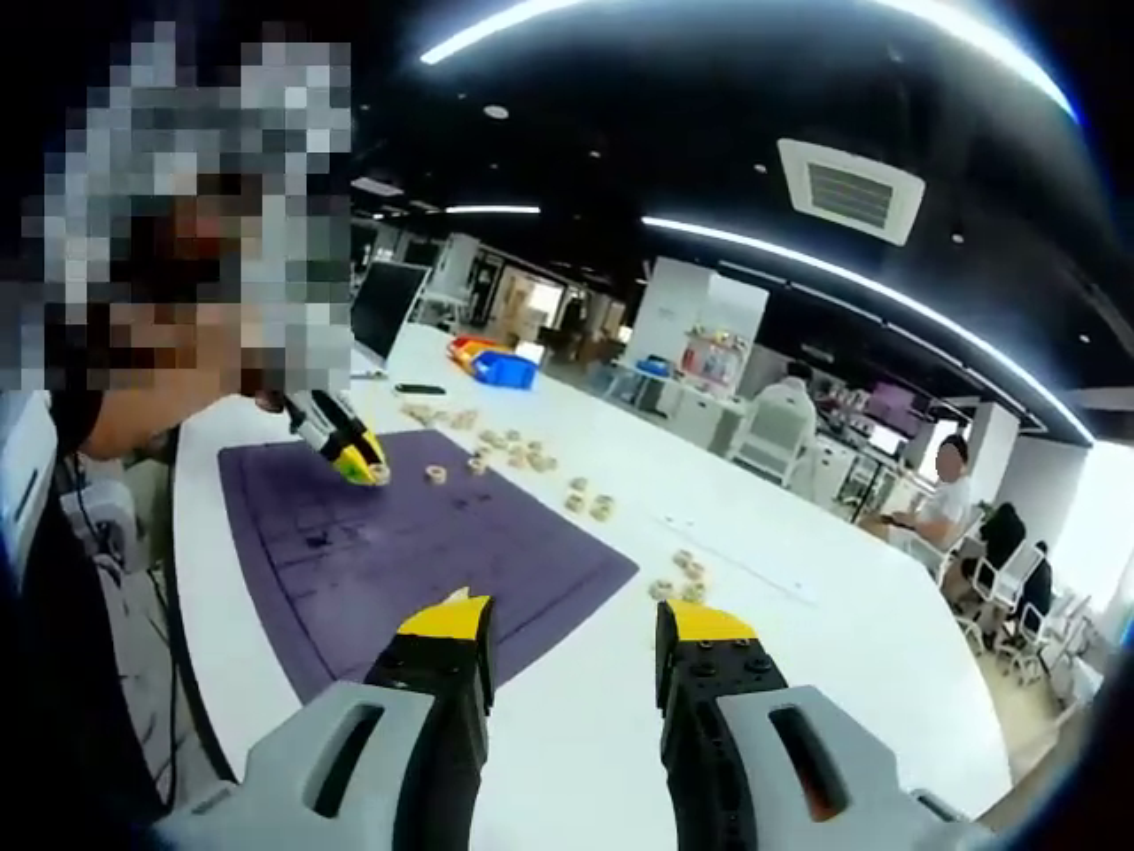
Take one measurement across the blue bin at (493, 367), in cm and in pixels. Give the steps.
True size: about 19.0 cm
Edges: (471, 365), (536, 373)
Apparent size = sqrt((536 - 471)^2 + (373 - 365)^2) = 65 px
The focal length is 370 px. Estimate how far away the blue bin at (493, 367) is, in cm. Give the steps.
Depth = focal length * true size / apparent size = 370 * 19.0 / 65 = 108.2 cm
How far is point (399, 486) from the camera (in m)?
0.402
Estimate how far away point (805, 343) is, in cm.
464.3
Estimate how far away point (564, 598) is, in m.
0.324
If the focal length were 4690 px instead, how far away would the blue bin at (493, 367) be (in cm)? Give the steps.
Depth = focal length * true size / apparent size = 4690 * 19.0 / 65 = 1370.9 cm
